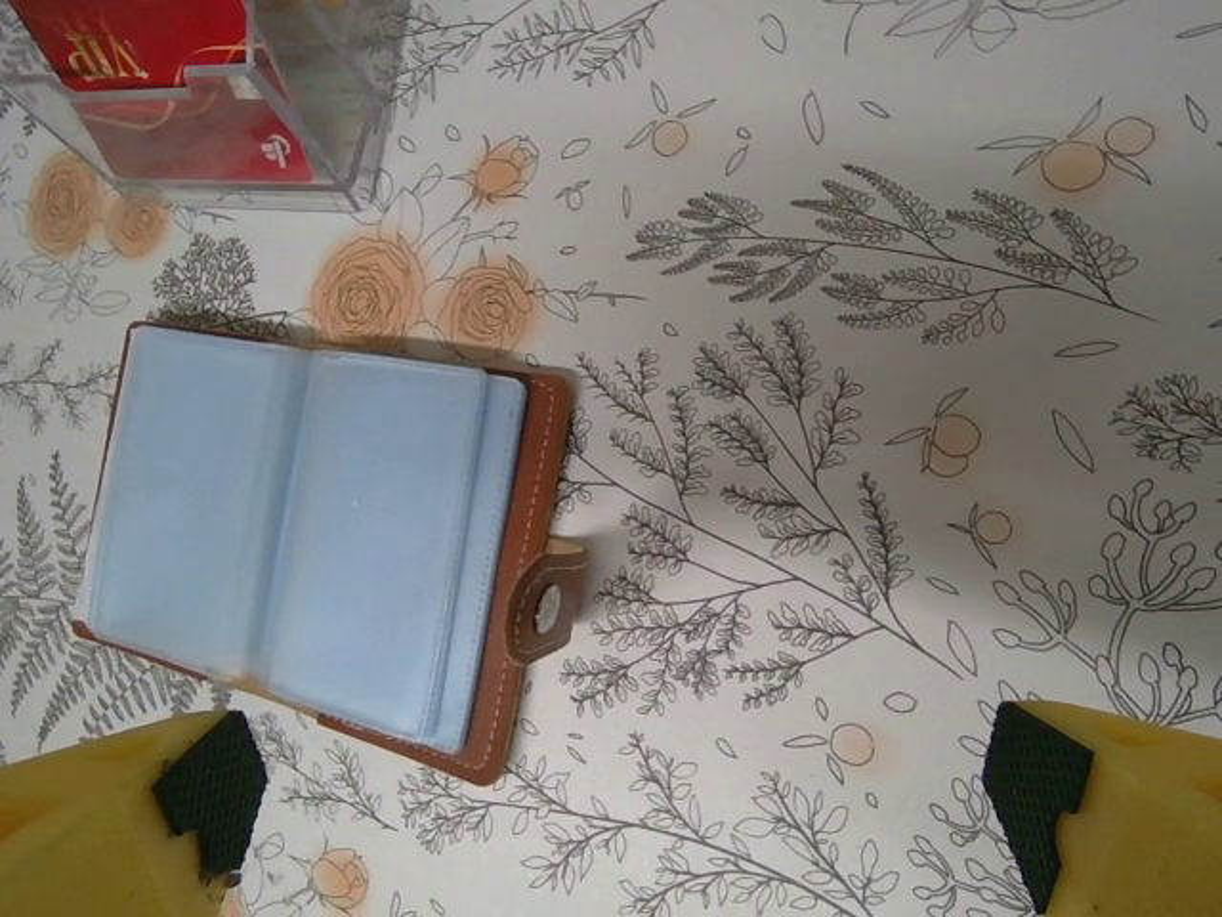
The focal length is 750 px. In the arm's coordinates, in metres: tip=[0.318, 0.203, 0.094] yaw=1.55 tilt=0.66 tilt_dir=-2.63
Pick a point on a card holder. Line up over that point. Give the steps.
Card holder: at (375, 583)
Spot straight below the gripper: (754, 655)
Error right in the picture: about -0.095 m
Error up in the picture: about 0.016 m
Picture right, in the arm's axes = (cos(yaw), sin(yaw)) = (cos(1.55), sin(1.55)) = (0.021, 1.000)
Picture up, in the arm's axes = (-sin(yaw), cos(yaw)) = (-1.000, 0.021)
Move = error right * picture right + error up * picture up = -0.095 * (0.021, 1.000) + 0.016 * (-1.000, 0.021) = (-0.018, -0.095) m
Goal = tip + move = (0.318, 0.203) + (-0.018, -0.095) = (0.300, 0.108) m
Length of the move = sqrt((-0.018)^2 + (-0.095)^2) = 0.097 m
Lined up before the move (within 0.02 m)? 0.097 >= 0.02, so no
